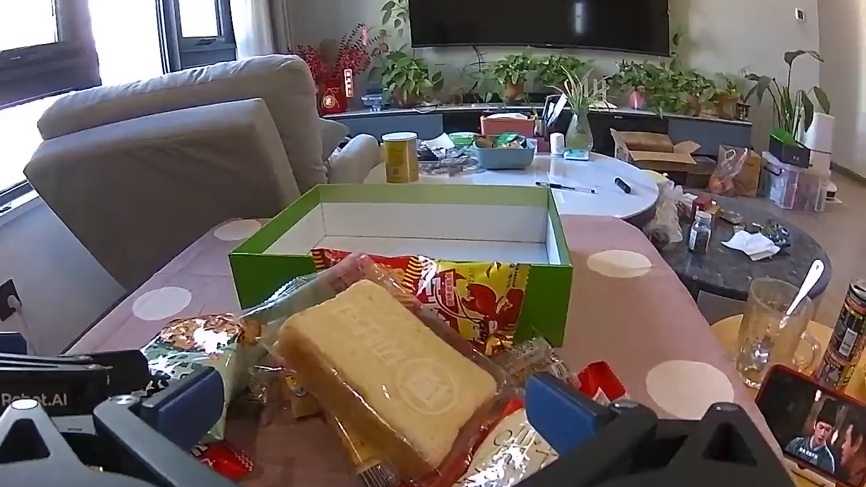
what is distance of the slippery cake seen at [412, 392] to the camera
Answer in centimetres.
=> ~22 cm.
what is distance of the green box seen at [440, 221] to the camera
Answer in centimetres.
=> ~50 cm.
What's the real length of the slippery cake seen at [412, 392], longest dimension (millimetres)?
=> ~98 mm.
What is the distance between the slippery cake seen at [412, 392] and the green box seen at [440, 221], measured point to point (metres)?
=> ~0.31 m.
